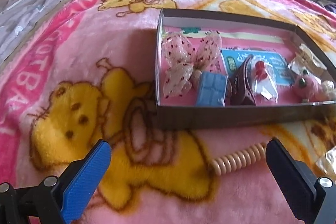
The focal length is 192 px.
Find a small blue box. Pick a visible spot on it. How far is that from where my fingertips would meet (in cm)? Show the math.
Where the fingertips would meet: at (186, 140), depth ≈ 13.1 cm
Small blue box: at (212, 89), depth ≈ 20.4 cm
Ahead = object depth - fingertip depth = 20.4 - 13.1 = 7.3 cm
Right of the fingertips ≈ 2.8 cm
Down from the fingertips ≈ -3.6 cm
Total distance = √(ahead² + right² + down²) = √(7.3² + 2.8² + (-3.6)²) = 8.6 cm
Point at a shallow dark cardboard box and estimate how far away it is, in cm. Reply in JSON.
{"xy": [249, 116], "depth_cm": 19.6}
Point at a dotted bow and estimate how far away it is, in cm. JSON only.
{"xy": [187, 59], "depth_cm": 24.3}
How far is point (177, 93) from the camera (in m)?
0.220
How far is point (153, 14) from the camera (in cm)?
38.4
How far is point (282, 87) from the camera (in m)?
0.262
